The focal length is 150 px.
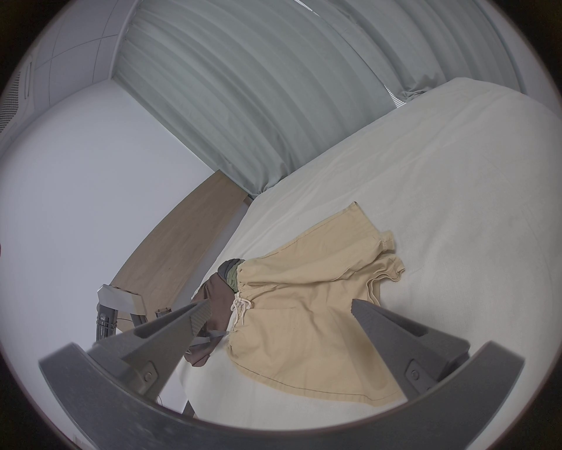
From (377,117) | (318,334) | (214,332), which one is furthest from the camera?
(377,117)

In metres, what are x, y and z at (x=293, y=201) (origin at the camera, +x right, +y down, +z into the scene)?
(0.064, -0.120, 0.747)

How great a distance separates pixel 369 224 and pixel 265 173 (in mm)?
1167

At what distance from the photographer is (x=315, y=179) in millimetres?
744

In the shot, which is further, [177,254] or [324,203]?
[177,254]

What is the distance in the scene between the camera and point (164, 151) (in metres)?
1.12

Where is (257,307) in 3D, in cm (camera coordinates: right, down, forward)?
(-6.6, 23.2, 39.8)

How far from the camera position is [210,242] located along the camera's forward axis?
1.10 meters

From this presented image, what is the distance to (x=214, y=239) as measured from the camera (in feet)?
3.72

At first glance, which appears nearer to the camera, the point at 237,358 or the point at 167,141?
the point at 237,358

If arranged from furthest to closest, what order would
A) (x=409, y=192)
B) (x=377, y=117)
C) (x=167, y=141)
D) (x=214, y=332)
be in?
(x=167, y=141) > (x=377, y=117) > (x=214, y=332) > (x=409, y=192)

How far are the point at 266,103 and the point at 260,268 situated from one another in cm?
108.1

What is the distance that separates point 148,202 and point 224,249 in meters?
0.71

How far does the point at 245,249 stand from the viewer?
2.462 ft

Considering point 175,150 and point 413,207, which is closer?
point 413,207

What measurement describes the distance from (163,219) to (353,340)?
1.22 meters

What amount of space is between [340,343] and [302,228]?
1.212ft

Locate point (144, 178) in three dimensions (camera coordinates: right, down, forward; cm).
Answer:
(-110.4, -37.9, 94.5)

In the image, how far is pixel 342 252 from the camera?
25.2 cm

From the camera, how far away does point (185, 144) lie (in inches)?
49.57

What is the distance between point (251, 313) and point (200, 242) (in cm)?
85.9

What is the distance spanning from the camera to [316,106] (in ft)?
2.72

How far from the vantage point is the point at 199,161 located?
1.36 m
